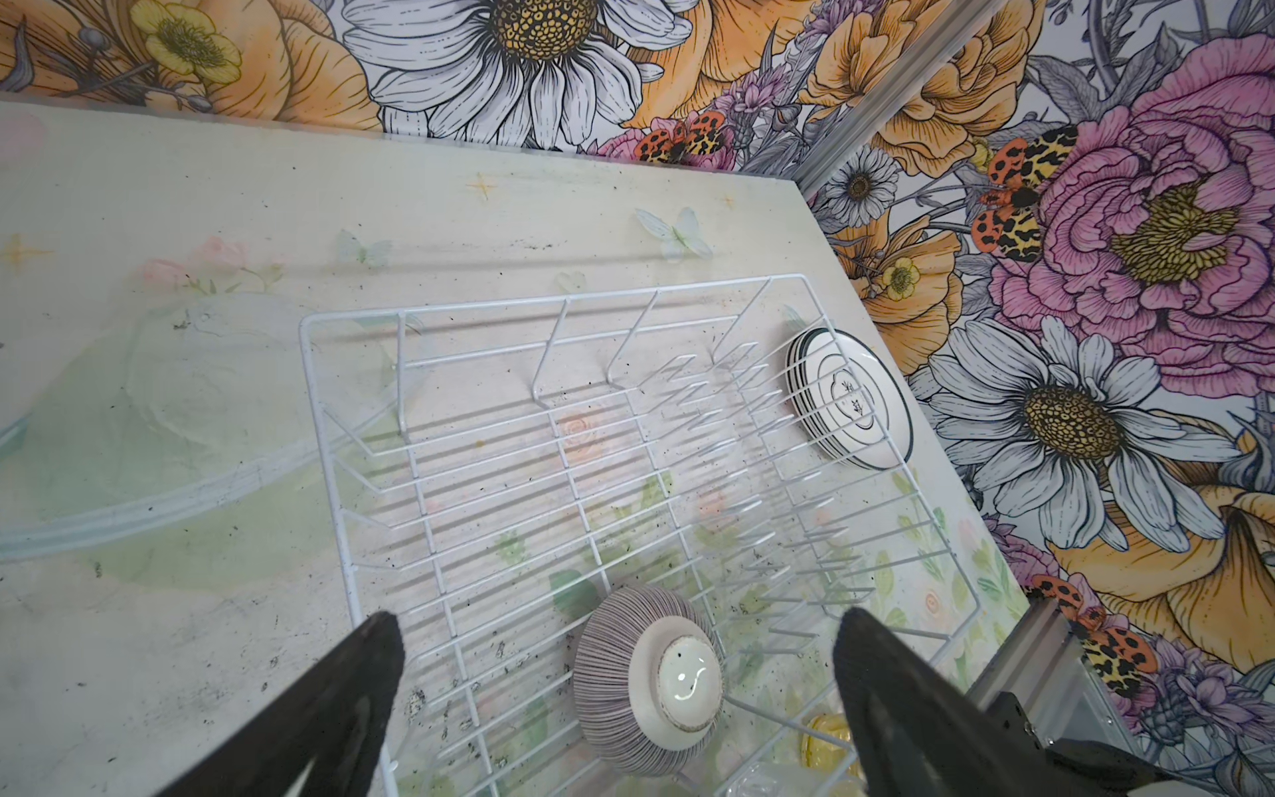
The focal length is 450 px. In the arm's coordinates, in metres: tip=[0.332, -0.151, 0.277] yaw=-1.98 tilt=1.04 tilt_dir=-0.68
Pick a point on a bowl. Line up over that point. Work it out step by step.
Bowl: pixel (645, 679)
Where the gripper would land: (454, 652)
Error right in the image ≈ 0.108 m
Error up in the image ≈ -0.014 m
Image right, in the arm's axes = (cos(yaw), sin(yaw)) = (cos(-1.98), sin(-1.98)) = (-0.398, -0.917)
Image up, in the arm's axes = (-sin(yaw), cos(yaw)) = (0.917, -0.398)
Move = error right × image right + error up × image up = 0.108 × (-0.398, -0.917) + (-0.014) × (0.917, -0.398) = (-0.056, -0.093) m
Target = tip + move = (0.332, -0.151) + (-0.056, -0.093) = (0.276, -0.244) m
Distance to move = √((-0.056)² + (-0.093)²) = 0.109 m
Lined up before moving (within 0.02 m)? 0.109 ≥ 0.02, so no
